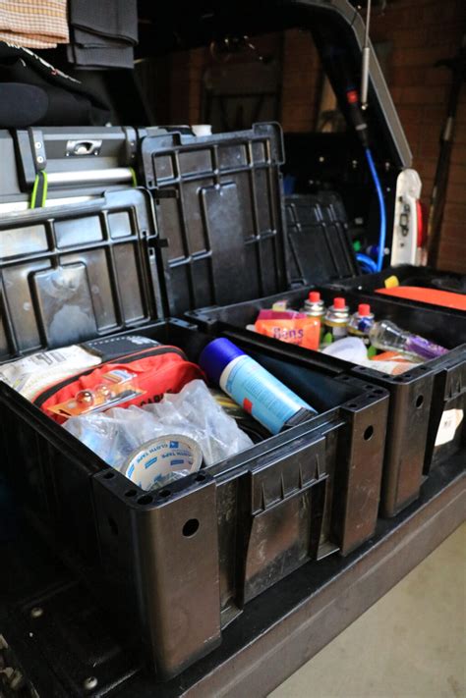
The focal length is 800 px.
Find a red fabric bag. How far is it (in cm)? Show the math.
Pixel: (120, 383)
Opposite edges: (37, 404), (197, 365)
Size in the image = sqrt((197 - 37)**2 + (404 - 365)**2) = 165 px
Actual size ~ 24.0 cm
Depth = focal length * actual size / size in the image = 800 * 24.0 / 165 = 116.4 cm
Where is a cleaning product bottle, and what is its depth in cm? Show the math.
Pixel: (253, 386)
Opposite edges: (204, 349), (300, 422)
Size in the image = sqrt((300 - 204)**2 + (422 - 349)**2) = 121 px
Actual size ~ 17.6 cm
Depth = focal length * actual size / size in the image = 800 * 17.6 / 121 = 116.4 cm
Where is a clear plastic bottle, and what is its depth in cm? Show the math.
Pixel: (402, 341)
Opposite edges: (370, 331), (446, 352)
Size in the image = sqrt((446 - 370)**2 + (352 - 331)**2) = 79 px
Actual size ~ 14.0 cm
Depth = focal length * actual size / size in the image = 800 * 14.0 / 79 = 141.8 cm
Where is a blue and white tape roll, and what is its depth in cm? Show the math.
Pixel: (162, 461)
Opposite edges: (123, 474), (200, 449)
Size in the image = sqrt((200 - 123)**2 + (474 - 449)**2) = 81 px
Actual size ~ 10.2 cm
Depth = focal length * actual size / size in the image = 800 * 10.2 / 81 = 100.7 cm
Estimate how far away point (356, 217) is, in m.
2.190
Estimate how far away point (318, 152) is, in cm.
231.5
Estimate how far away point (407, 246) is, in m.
1.993
